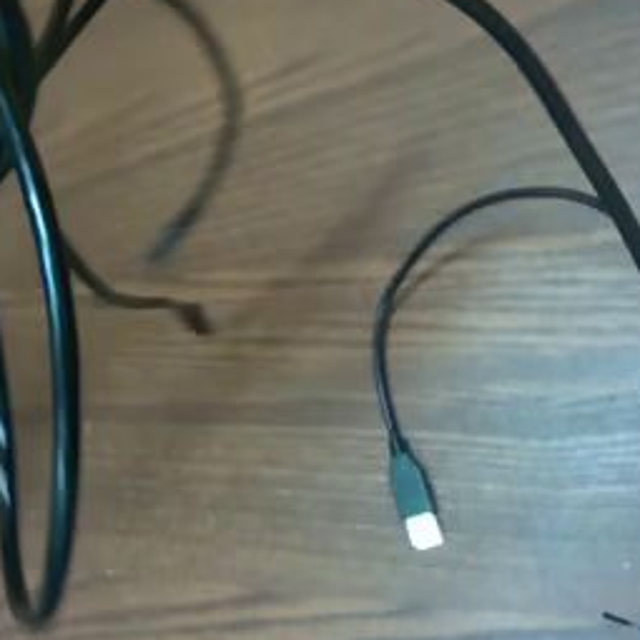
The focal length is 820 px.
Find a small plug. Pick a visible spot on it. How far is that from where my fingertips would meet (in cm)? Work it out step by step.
Where the fingertips would meet: at (267, 553), depth ≈ 9.5 cm
Small plug: at (407, 480), depth ≈ 37.5 cm
Ahead = object depth - fingertip depth = 37.5 - 9.5 = 28.0 cm
Right of the fingertips ≈ 6.4 cm
Down from the fingertips ≈ 7.0 cm
Straight-line distance = sqrt(ahead^2 + right^2 + down^2) = sqrt(28.0^2 + 6.4^2 + 7.0^2) = 29.6 cm
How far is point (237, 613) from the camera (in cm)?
39.9
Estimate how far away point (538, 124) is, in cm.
39.0
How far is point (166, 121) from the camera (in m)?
0.500
